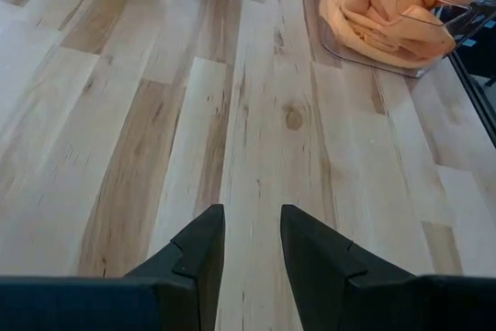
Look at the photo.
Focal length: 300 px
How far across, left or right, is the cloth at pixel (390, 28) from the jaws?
Around 17.7 centimetres to the right.
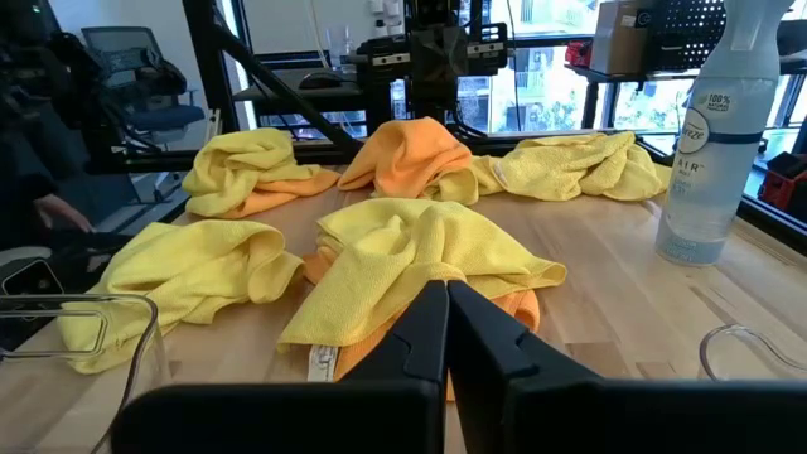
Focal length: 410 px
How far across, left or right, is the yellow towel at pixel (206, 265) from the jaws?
Around 20.4 centimetres to the left.
